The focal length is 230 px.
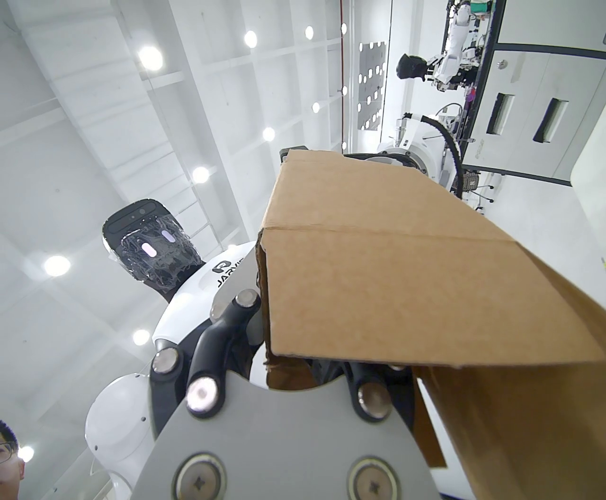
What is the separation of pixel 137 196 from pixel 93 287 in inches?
49.60

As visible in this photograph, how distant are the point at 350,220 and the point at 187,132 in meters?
3.981

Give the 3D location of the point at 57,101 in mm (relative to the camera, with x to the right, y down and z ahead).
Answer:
(-2378, -1417, 2072)

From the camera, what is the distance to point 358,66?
5176 mm

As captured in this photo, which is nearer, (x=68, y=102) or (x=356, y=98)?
(x=68, y=102)

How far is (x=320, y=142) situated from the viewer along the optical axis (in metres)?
5.688

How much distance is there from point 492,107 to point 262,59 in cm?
455.6

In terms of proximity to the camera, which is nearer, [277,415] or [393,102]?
[277,415]

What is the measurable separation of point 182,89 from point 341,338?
13.445 feet

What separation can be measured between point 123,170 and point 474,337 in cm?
333.3

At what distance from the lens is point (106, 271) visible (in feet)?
9.237

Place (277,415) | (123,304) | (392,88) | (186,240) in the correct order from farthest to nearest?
(392,88)
(123,304)
(186,240)
(277,415)

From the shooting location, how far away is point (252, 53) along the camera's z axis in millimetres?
3755

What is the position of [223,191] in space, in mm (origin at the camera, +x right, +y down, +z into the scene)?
(-1252, -891, 3957)

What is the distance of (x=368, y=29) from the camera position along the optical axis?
184.64 inches

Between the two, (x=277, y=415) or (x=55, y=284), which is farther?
(x=55, y=284)

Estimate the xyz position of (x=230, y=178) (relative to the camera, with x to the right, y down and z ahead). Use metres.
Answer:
(-1.094, -1.071, 3.833)

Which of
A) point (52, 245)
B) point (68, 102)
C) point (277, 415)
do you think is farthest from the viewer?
point (52, 245)

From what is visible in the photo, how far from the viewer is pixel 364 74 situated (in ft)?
17.074

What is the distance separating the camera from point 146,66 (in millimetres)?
2762

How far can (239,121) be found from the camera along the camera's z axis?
389.4 cm

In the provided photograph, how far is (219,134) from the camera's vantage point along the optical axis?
348.9cm

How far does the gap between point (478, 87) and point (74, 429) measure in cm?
535.6
